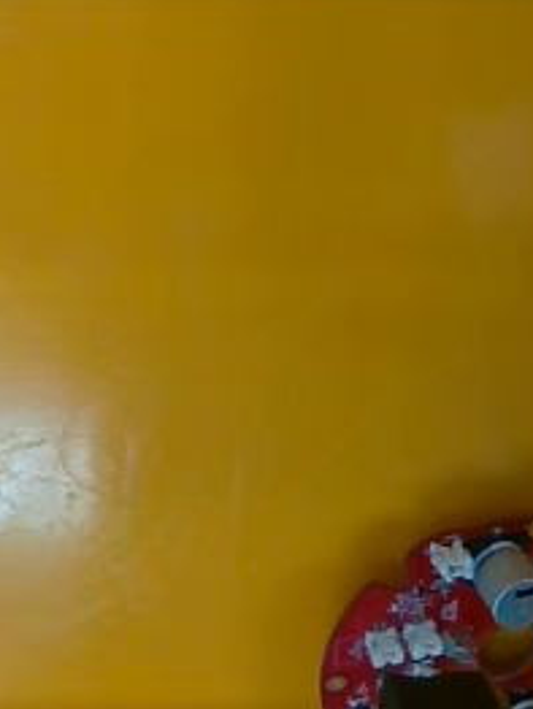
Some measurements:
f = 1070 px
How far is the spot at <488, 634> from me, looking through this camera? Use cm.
Approximately 30.7 centimeters
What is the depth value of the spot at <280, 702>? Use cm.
Approximately 32.9 centimeters
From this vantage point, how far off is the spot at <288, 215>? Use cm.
Approximately 24.9 centimeters
